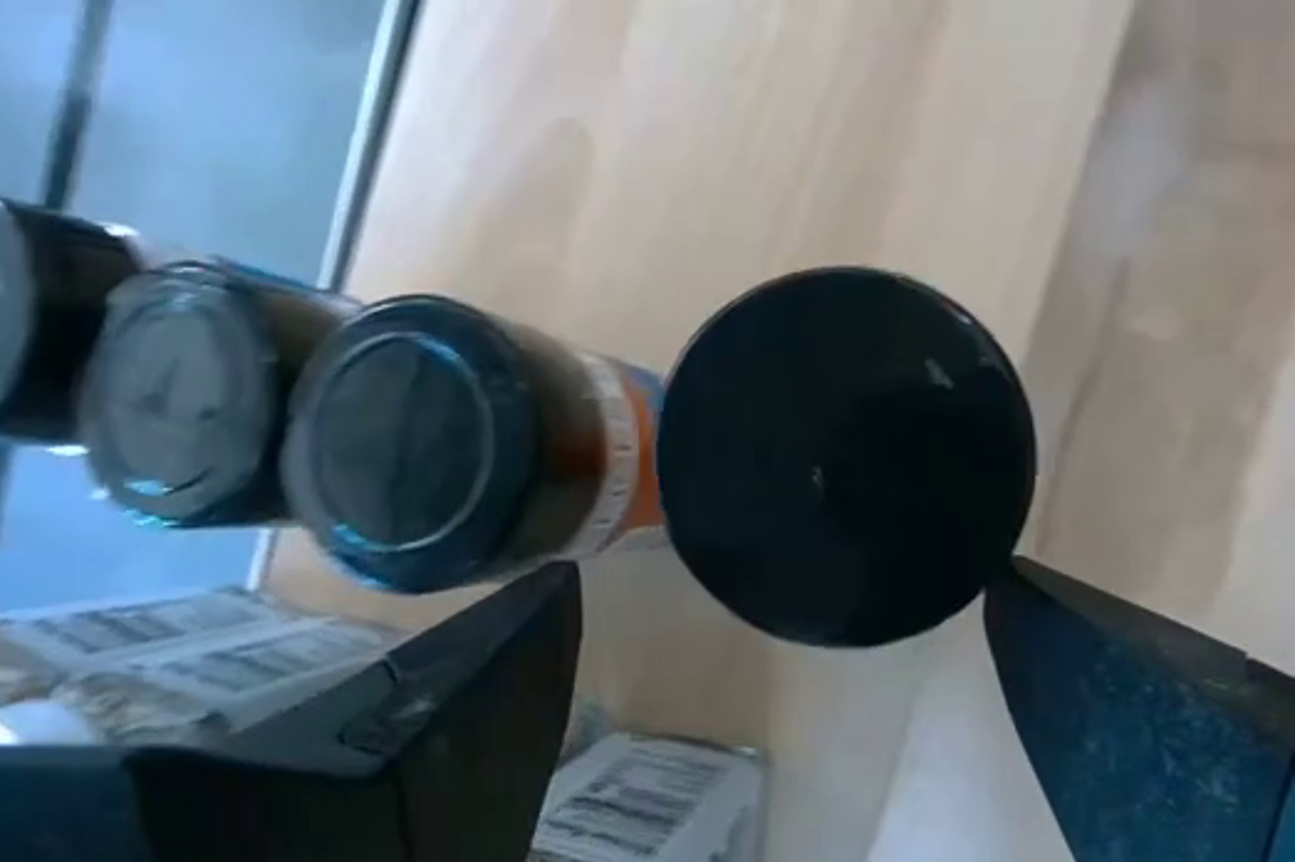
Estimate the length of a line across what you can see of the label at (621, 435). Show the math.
Actual size ≈ 3.4 cm
Endpoints: (612, 547), (628, 367)
Apparent size = √((628 − 612)² + (547 − 367)²) = 181 px
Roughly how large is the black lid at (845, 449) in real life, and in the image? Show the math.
Actual size ≈ 4.4 cm
Endpoints: (845, 268), (845, 645)
Apparent size = 645 − 268 = 377 px
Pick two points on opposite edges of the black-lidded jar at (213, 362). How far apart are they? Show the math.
Actual size ≈ 4.3 cm
Endpoints: (163, 524), (243, 269)
Apparent size = √((243 − 163)² + (524 − 269)²) = 267 px
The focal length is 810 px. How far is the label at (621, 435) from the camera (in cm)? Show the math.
Depth = focal length × actual size ÷ apparent size = 810 × 3.4 ÷ 181 = 15.2 cm
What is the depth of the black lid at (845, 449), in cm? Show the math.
Depth = focal length × actual size ÷ apparent size = 810 × 4.4 ÷ 377 = 9.5 cm
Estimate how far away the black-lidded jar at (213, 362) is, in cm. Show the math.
Depth = focal length × actual size ÷ apparent size = 810 × 4.3 ÷ 267 = 13.0 cm
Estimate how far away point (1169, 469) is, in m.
0.218
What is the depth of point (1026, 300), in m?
0.189
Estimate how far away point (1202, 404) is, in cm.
21.7
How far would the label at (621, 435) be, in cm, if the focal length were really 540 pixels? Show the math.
Depth = focal length × actual size ÷ apparent size = 540 × 3.4 ÷ 181 = 10.1 cm
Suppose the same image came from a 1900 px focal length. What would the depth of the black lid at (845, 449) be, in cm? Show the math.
Depth = focal length × actual size ÷ apparent size = 1900 × 4.4 ÷ 377 = 22.2 cm
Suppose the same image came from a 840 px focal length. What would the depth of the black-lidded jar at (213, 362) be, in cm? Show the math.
Depth = focal length × actual size ÷ apparent size = 840 × 4.3 ÷ 267 = 13.5 cm
